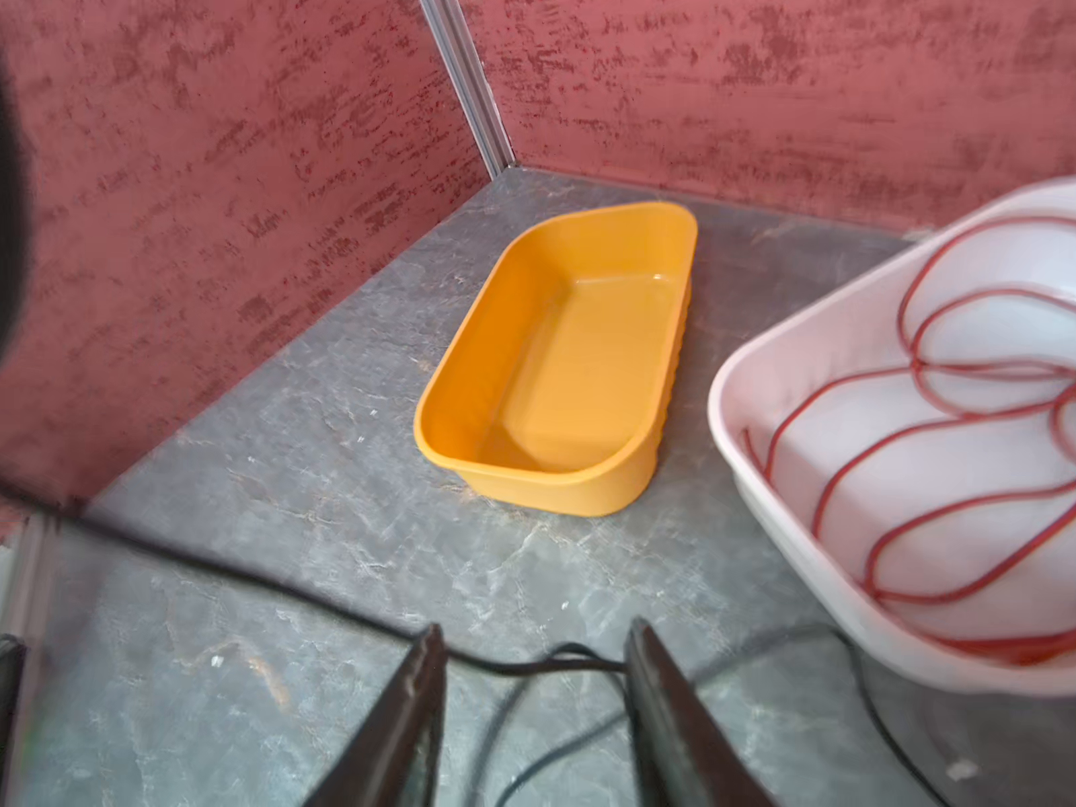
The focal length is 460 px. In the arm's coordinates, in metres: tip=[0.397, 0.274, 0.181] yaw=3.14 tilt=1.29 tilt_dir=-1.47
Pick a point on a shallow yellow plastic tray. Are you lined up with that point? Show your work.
Shallow yellow plastic tray: pixel (547, 393)
Spot straight below the gripper: (655, 777)
Offset right in the picture: about -0.035 m
Offset up in the picture: about 0.230 m
Picture right, in the arm's axes = (cos(yaw), sin(yaw)) = (cos(3.14), sin(3.14)) = (-1.000, 0.002)
Picture up, in the arm's axes = (-sin(yaw), cos(yaw)) = (-0.002, -1.000)
Move = offset right * picture right + offset up * picture up = -0.035 * (-1.000, 0.002) + 0.230 * (-0.002, -1.000) = (0.035, -0.230) m
Goal = tip + move = (0.397, 0.274) + (0.035, -0.230) = (0.432, 0.044) m
Distance to move = sqrt(0.035^2 + (-0.230)^2) = 0.233 m
Lined up (within 0.02 m)? 0.233 >= 0.02, so no
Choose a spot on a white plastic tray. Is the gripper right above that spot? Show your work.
White plastic tray: pixel (839, 337)
Spot straight below the gripper: (655, 777)
Offset right in the picture: about 0.150 m
Offset up in the picture: about 0.171 m
Picture right, in the arm's axes = (cos(yaw), sin(yaw)) = (cos(3.14), sin(3.14)) = (-1.000, 0.002)
Picture up, in the arm's axes = (-sin(yaw), cos(yaw)) = (-0.002, -1.000)
Move = offset right * picture right + offset up * picture up = 0.150 * (-1.000, 0.002) + 0.171 * (-0.002, -1.000) = (-0.150, -0.171) m
Goal = tip + move = (0.397, 0.274) + (-0.150, -0.171) = (0.247, 0.103) m
Distance to move = sqrt((-0.150)^2 + (-0.171)^2) = 0.227 m
Lined up (within 0.02 m)? 0.227 >= 0.02, so no
